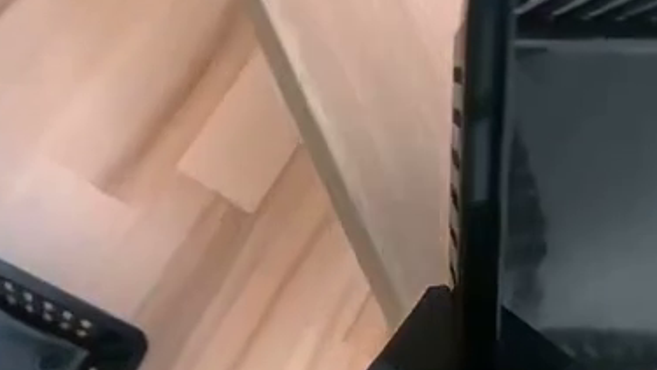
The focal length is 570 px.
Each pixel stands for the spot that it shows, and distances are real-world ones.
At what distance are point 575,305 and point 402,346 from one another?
86 mm

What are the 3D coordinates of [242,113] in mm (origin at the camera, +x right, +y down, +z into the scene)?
(-41, -36, 295)

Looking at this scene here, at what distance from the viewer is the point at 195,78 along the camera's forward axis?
29.0 cm

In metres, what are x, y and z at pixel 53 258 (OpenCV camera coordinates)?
(-0.113, 0.031, 0.251)

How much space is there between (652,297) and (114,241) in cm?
21.6

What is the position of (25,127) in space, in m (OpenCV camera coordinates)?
(-0.127, -0.024, 0.260)

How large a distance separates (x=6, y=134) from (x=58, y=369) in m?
0.100

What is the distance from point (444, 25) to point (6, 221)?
195mm

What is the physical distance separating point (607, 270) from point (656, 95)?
0.048 meters

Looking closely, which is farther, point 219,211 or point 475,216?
point 219,211

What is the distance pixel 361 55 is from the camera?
0.151 metres

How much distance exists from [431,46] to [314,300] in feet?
0.533

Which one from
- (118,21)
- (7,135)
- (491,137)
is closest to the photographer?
(491,137)

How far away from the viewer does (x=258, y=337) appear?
27.2cm

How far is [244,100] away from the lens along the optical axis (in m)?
0.296

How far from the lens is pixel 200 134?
28.5 cm

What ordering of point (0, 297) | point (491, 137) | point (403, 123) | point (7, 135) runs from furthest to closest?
point (7, 135) > point (0, 297) > point (403, 123) > point (491, 137)

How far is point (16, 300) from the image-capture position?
0.226 m

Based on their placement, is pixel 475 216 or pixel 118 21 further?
pixel 118 21

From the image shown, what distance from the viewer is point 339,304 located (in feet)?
0.950

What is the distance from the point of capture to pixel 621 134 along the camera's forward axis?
138 mm

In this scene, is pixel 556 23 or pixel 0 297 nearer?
pixel 556 23

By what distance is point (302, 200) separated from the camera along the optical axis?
0.295 metres
